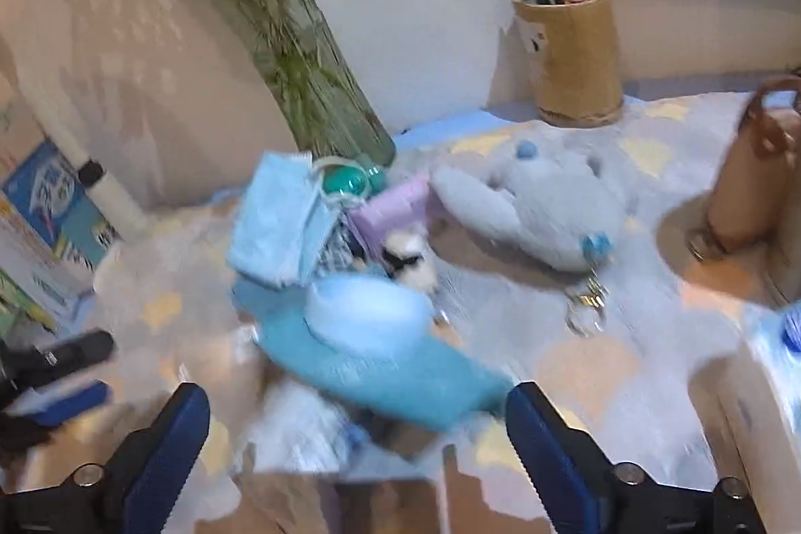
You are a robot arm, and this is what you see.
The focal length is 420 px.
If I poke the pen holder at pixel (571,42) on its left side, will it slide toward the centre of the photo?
No
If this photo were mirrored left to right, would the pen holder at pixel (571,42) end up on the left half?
Yes
